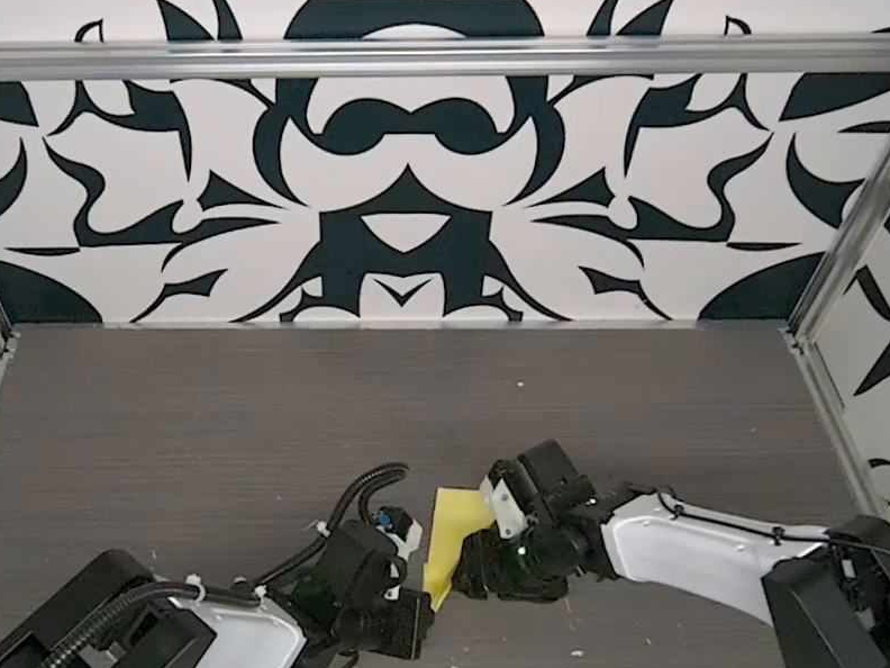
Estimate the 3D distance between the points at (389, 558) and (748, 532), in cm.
31.1
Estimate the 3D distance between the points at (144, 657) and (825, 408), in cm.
106.7
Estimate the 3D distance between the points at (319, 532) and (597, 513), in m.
0.243
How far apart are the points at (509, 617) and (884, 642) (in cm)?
46.6
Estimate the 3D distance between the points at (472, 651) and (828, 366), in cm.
74.3
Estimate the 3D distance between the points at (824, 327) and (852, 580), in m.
0.823
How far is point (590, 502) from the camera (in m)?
0.734
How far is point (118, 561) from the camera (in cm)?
55.1
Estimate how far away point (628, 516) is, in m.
0.681
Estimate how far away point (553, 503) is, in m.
0.776
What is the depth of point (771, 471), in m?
1.087
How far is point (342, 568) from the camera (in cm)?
75.4
